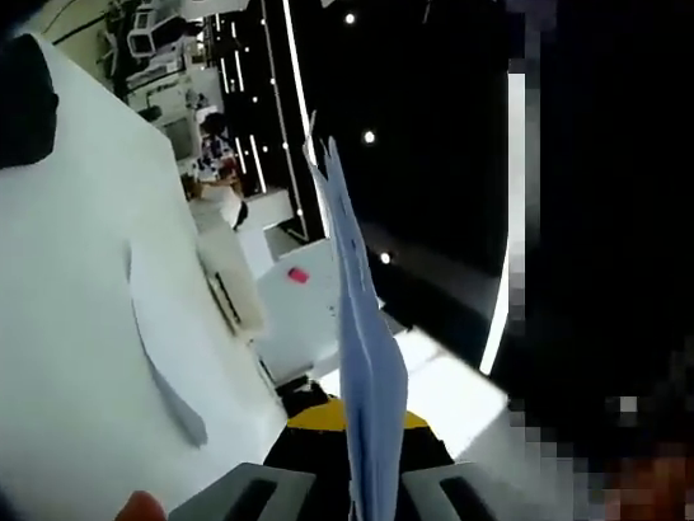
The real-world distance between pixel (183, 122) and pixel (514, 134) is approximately 8.0 feet.
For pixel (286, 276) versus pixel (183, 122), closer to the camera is pixel (286, 276).
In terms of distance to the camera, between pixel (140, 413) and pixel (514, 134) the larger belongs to pixel (514, 134).
